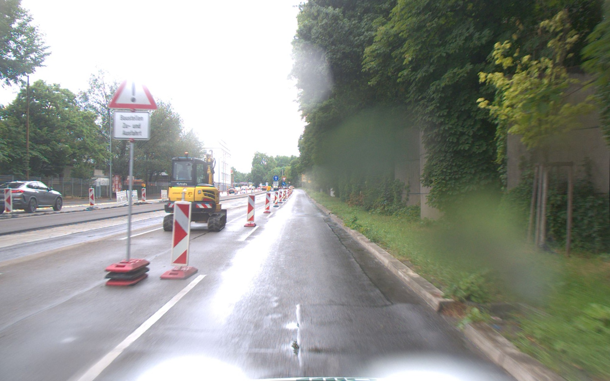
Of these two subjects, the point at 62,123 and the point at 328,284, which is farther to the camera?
the point at 62,123

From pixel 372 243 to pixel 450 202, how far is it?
554 cm

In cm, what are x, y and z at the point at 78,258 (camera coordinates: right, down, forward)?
(-493, 145, 1092)

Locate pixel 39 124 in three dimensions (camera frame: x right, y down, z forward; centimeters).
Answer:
(-2919, -650, 5527)

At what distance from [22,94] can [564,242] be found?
57.0m

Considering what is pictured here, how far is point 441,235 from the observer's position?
14008mm

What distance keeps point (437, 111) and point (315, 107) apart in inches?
1417

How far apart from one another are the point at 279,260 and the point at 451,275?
449cm

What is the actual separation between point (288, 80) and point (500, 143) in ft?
46.6

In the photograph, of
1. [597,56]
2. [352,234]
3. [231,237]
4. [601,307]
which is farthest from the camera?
[352,234]

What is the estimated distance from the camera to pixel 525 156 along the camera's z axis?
13.5m

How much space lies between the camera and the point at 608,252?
29.6ft

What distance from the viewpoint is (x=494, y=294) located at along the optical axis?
21.9 ft

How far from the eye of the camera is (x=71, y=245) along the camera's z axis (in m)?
13.1

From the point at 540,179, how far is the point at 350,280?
5.31 meters

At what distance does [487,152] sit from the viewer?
632 inches

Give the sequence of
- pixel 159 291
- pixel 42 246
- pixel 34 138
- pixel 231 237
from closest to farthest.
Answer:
pixel 159 291, pixel 42 246, pixel 231 237, pixel 34 138

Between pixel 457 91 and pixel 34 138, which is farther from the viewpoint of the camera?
pixel 34 138

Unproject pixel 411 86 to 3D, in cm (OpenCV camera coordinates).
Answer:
(408, -387, 2059)

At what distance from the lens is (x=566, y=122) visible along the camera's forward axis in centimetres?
1109

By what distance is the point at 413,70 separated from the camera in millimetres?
20740

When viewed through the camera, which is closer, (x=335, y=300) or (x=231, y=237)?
(x=335, y=300)

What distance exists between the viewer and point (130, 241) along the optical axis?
14626 mm
